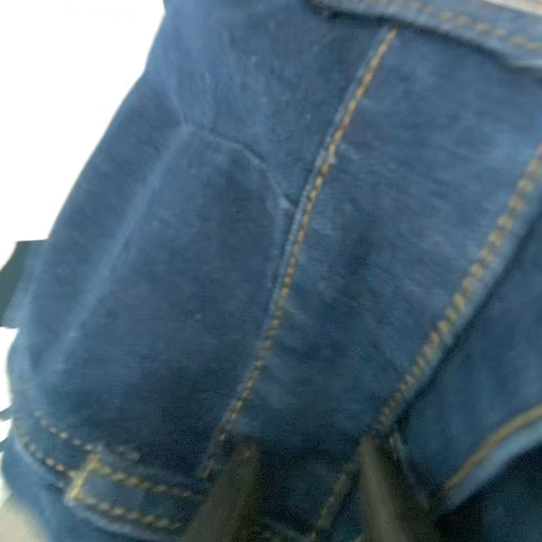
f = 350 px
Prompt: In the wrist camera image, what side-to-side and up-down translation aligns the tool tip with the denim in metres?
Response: Right 0.027 metres, up 0.060 metres.

